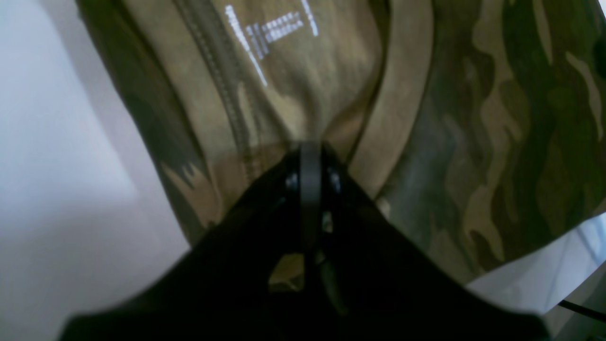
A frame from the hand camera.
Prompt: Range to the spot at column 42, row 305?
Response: Approximately 0.105 metres

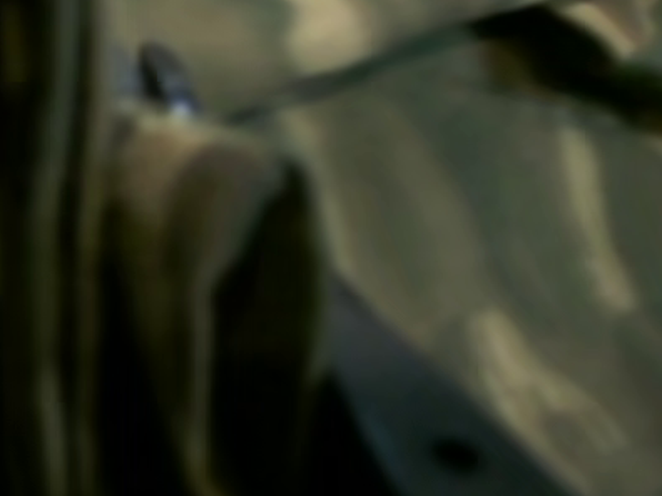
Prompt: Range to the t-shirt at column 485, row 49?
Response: Approximately 0.246 metres

